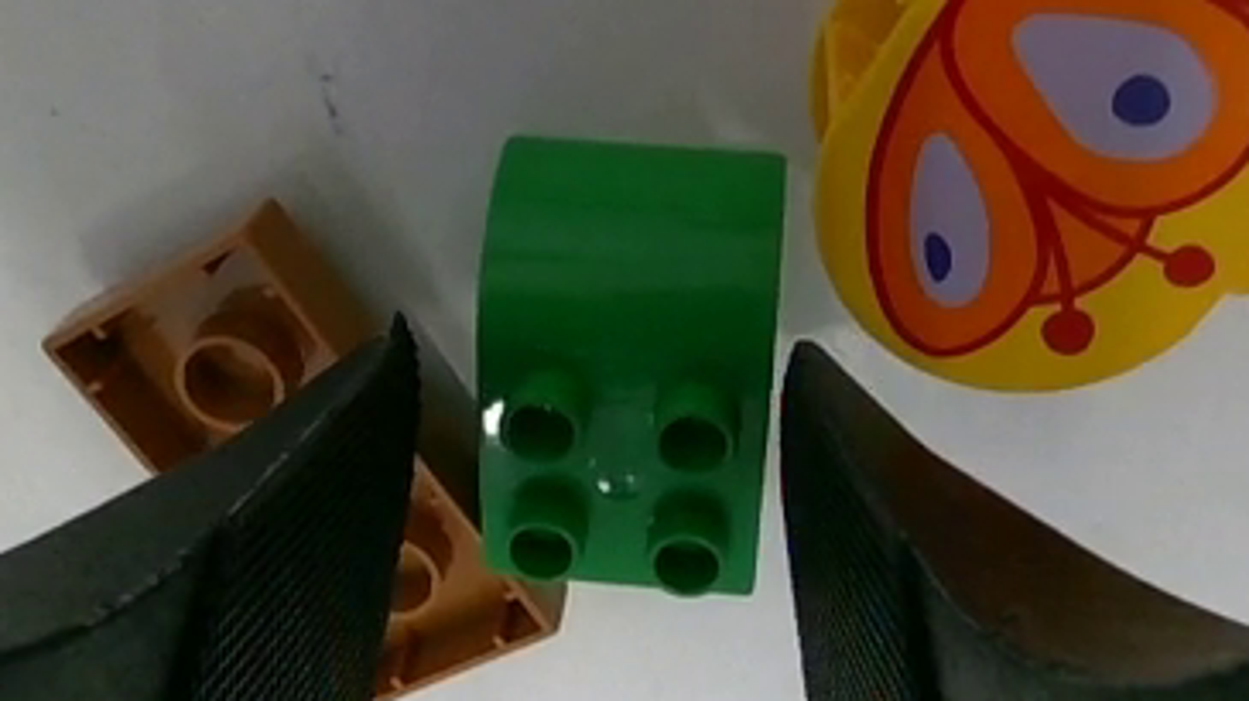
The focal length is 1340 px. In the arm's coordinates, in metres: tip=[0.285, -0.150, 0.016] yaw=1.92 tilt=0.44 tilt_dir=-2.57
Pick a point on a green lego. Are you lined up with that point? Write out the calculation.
Green lego: pixel (631, 258)
Going straight down, the gripper lands at: (592, 366)
Offset right in the image ≈ 0.004 m
Offset up in the image ≈ 0.013 m
Image right, in the arm's axes = (cos(yaw), sin(yaw)) = (cos(1.92), sin(1.92)) = (-0.342, 0.940)
Image up, in the arm's axes = (-sin(yaw), cos(yaw)) = (-0.940, -0.342)
Move = offset right × image right + offset up × image up = 0.004 × (-0.342, 0.940) + 0.013 × (-0.940, -0.342) = (-0.014, -0.001) m
Goal = tip + move = (0.285, -0.150) + (-0.014, -0.001) = (0.271, -0.151) m
Distance to move = √((-0.014)² + (-0.001)²) = 0.014 m
Lined up (within 0.02 m)? 0.014 < 0.02, so yes
